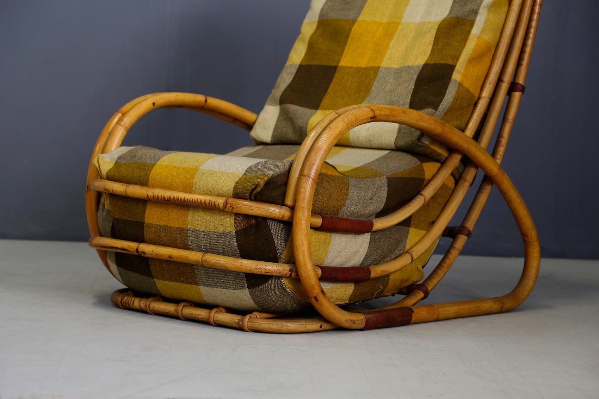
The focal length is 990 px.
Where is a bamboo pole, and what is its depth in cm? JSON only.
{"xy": [195, 257], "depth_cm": 216.8}
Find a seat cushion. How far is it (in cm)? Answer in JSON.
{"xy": [261, 235], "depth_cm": 213.9}
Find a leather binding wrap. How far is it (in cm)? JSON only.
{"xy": [345, 224], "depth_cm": 218.7}
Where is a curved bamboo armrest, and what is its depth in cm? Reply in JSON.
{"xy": [449, 141], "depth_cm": 238.3}
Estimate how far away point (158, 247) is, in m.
2.216
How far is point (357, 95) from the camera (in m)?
2.688
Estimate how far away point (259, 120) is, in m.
2.823
